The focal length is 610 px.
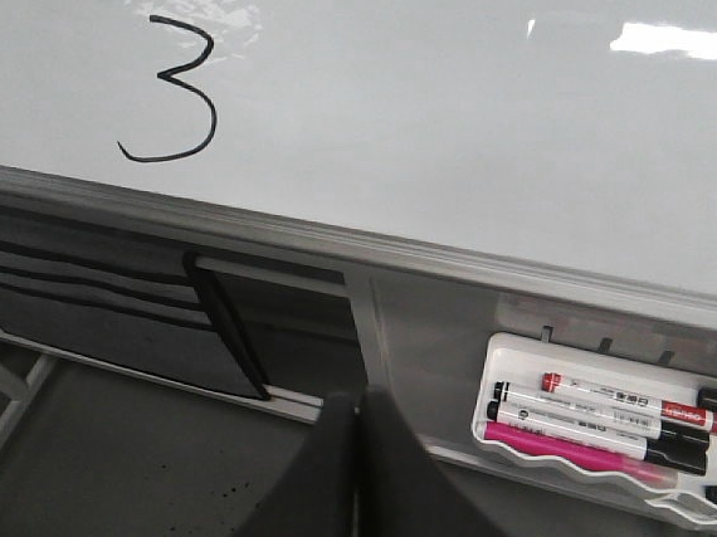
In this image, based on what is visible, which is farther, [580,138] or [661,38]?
[580,138]

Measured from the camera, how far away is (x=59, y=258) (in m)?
0.565

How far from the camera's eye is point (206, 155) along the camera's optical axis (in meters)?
0.373

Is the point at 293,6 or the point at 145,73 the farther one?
the point at 145,73

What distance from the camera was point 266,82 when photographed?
0.345m

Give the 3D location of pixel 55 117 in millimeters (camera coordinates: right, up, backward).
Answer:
(-193, 96, -397)

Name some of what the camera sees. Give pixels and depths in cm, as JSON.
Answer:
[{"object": "small white tray", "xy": [523, 360], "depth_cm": 45.8}]

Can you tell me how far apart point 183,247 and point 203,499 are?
2.540 feet

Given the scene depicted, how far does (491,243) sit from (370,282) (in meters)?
0.129

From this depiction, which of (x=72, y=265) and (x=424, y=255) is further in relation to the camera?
(x=72, y=265)

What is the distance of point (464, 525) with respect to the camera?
0.235 ft

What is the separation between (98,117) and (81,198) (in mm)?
57

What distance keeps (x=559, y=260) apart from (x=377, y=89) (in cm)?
13.2

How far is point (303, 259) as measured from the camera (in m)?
0.391

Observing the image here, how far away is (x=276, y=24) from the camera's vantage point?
13.06 inches

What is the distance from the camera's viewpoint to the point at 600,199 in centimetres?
31.1

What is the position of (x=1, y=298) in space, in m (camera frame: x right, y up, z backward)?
(-0.398, -0.034, -0.695)

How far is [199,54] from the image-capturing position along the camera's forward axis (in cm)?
35.2
